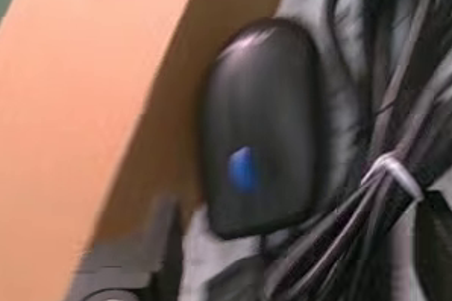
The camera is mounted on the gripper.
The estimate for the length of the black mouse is 0.093 metres.
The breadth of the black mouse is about 0.054 metres.
